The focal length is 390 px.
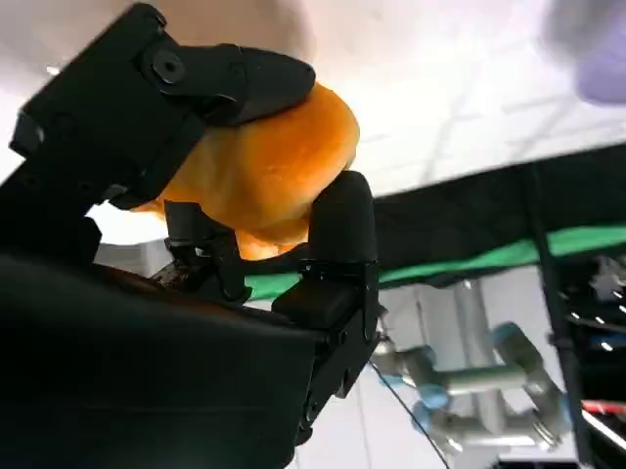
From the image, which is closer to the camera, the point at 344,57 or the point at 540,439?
the point at 344,57

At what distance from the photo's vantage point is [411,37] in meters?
0.170

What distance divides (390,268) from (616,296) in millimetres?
4778

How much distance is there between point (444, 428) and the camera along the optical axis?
1.591 m

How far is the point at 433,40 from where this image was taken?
174 mm

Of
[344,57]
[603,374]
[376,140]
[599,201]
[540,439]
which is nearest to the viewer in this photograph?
[344,57]

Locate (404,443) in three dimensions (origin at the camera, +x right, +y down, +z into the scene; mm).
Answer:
(433, 976, 1805)

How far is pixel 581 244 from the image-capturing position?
837mm

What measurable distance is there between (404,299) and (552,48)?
4.966ft

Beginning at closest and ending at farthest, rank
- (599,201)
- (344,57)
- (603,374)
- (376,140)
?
(344,57) → (376,140) → (599,201) → (603,374)

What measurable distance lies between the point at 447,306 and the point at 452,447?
1.930 feet

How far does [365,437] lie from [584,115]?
1.872 meters

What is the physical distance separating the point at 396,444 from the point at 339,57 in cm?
199.2

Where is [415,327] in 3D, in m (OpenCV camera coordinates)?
(0.433, 0.382, 1.625)

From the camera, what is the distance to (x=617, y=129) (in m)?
0.368

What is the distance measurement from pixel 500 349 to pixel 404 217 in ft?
2.819

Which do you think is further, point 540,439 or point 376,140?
point 540,439

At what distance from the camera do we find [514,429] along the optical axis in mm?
1493

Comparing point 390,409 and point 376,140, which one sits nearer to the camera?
point 376,140

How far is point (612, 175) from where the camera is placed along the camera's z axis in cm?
74.3

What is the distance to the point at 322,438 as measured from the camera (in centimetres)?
190.5

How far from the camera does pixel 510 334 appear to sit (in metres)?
1.406

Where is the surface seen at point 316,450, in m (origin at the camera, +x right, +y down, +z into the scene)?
(0.016, 1.070, 1.909)
